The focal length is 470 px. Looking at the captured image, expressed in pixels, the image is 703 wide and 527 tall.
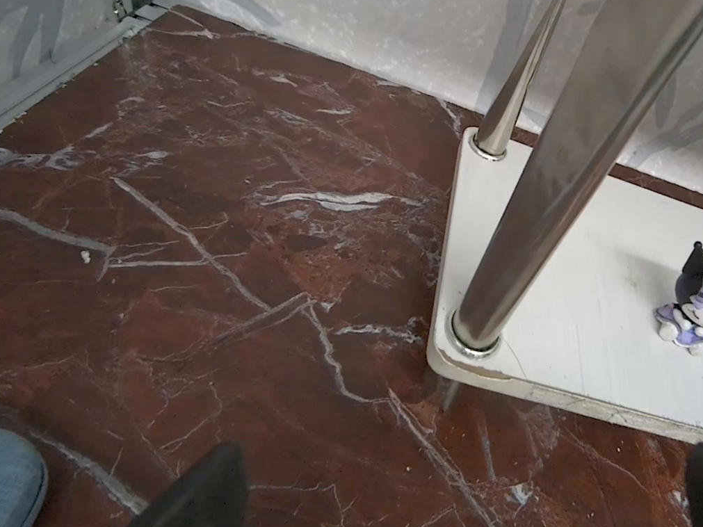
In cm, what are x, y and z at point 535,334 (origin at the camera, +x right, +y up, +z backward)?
(10.2, -3.7, -24.9)

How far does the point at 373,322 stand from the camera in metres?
0.319

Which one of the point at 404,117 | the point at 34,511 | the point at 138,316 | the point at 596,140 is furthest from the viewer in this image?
the point at 404,117

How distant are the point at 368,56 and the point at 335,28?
0.147 feet

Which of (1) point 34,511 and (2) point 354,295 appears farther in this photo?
(2) point 354,295

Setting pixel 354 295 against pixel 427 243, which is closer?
pixel 354 295

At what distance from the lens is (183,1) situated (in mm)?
546

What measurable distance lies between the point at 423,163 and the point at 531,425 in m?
0.231

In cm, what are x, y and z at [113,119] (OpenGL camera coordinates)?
(-16.9, 10.3, -39.4)

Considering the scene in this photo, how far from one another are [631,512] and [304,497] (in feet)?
0.615

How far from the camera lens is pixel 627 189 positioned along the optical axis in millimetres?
346

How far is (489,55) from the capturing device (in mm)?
482

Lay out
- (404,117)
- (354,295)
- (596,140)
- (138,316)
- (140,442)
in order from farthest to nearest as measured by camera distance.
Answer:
1. (404,117)
2. (354,295)
3. (138,316)
4. (140,442)
5. (596,140)

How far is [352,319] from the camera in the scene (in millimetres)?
319

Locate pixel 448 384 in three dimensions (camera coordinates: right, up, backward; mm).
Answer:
(63, -71, -298)

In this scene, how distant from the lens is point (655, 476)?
0.907ft

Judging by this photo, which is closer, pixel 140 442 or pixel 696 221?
pixel 140 442

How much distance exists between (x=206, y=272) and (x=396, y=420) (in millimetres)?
146

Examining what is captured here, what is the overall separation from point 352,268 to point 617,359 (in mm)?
182

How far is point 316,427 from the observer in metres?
0.277

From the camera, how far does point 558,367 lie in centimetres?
23.8

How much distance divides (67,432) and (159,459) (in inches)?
1.65

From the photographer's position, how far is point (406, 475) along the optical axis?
266 millimetres
